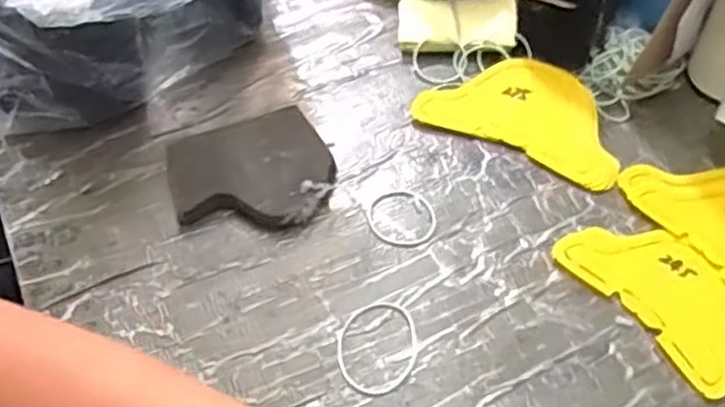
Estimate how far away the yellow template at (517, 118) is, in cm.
55.8
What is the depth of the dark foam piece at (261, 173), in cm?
51.6
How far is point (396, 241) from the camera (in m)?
0.507
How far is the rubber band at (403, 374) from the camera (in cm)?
44.9
